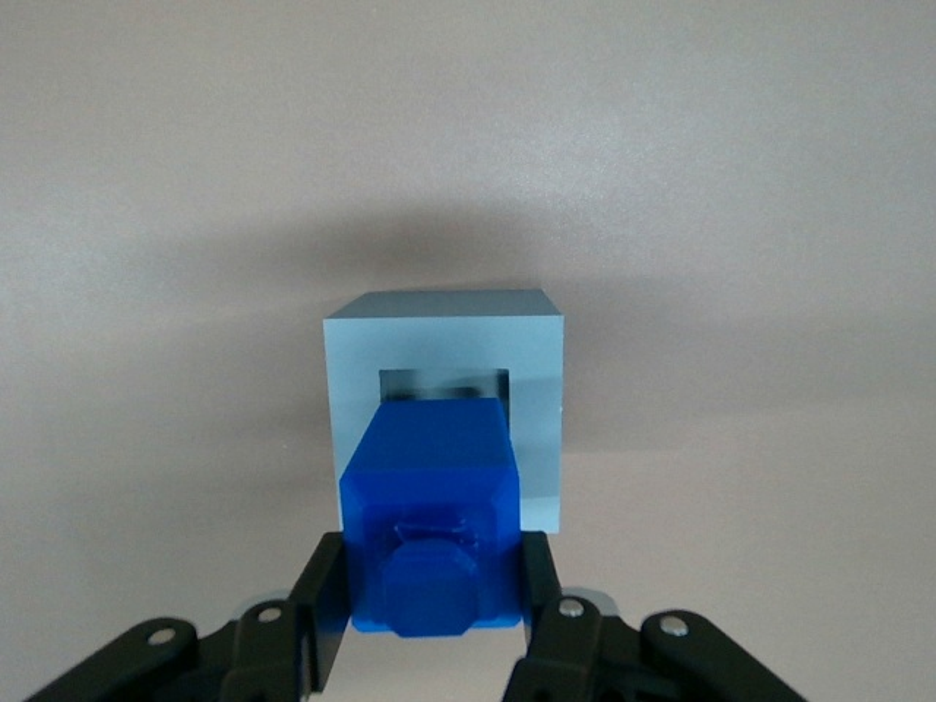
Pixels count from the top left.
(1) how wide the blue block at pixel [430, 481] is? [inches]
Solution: Just about 1.7 inches.
